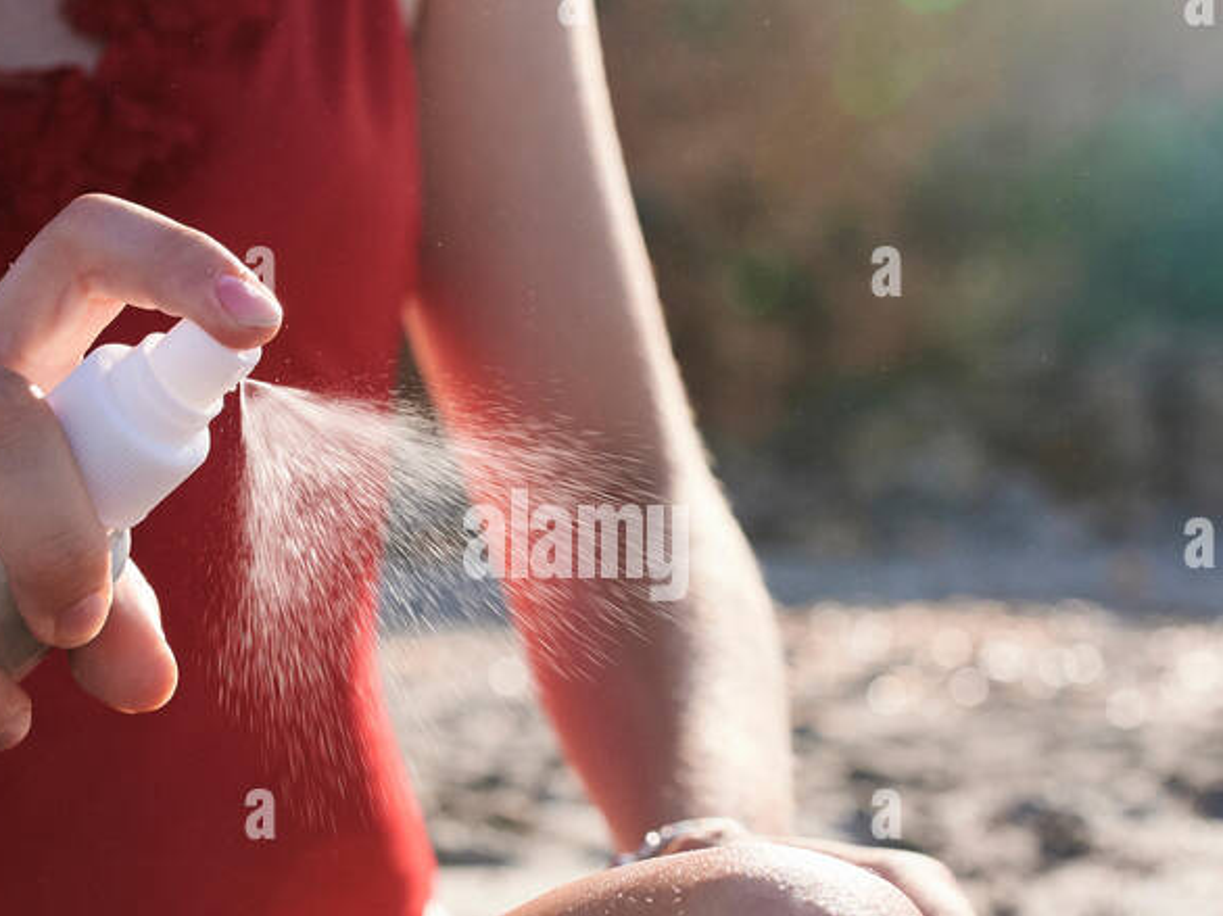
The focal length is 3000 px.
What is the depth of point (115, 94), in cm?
87.7
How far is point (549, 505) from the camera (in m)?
0.967
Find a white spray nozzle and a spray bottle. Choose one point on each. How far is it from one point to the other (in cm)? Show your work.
White spray nozzle: pixel (145, 416), depth: about 64.3 cm
Spray bottle: pixel (124, 483), depth: about 64.8 cm
Offset in the image plane: about 1.5 cm
Depth offset = 64.8 - 64.3 = 0.5 cm
Total distance = sqrt(offset in the image plane^2 + depth offset^2) = sqrt(1.5^2 + 0.5^2) = 1.6 cm
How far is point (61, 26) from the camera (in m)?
0.901
